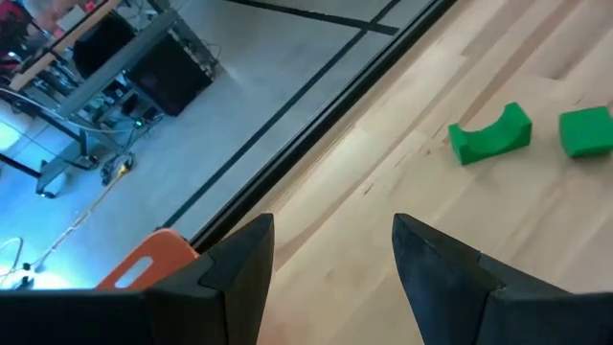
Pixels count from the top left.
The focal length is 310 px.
- the green block located at (x=503, y=137) side-to-side offset: right 165 millimeters
- depth at the green block located at (x=503, y=137): 279 millimeters
